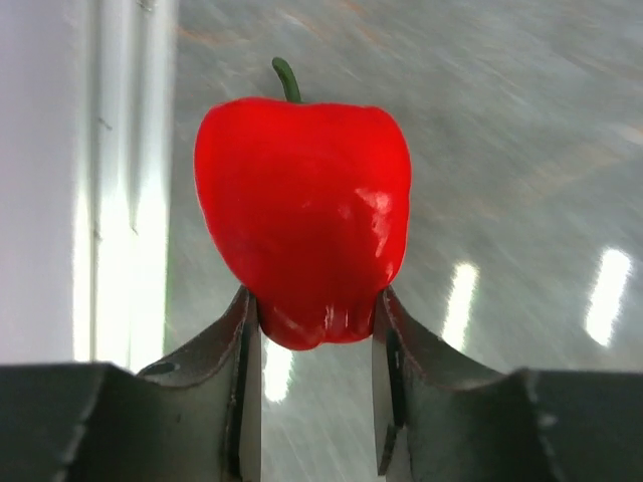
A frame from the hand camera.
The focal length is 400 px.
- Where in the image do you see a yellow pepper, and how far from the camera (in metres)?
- The camera can't see the yellow pepper from here.
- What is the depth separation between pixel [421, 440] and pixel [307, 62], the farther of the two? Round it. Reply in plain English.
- By about 0.13 meters.
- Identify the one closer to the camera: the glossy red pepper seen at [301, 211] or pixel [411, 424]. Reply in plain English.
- It's pixel [411, 424].
